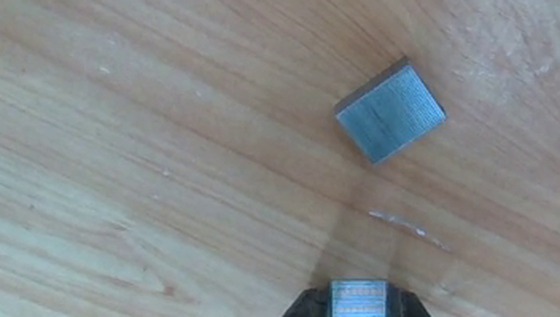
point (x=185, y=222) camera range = 6 inches
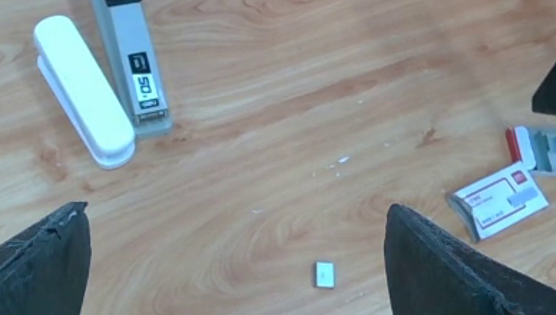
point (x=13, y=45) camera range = 18 inches
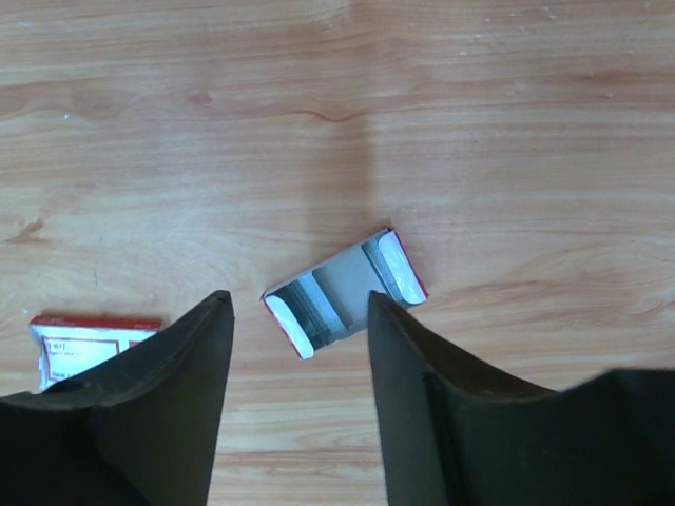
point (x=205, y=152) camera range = 8 inches
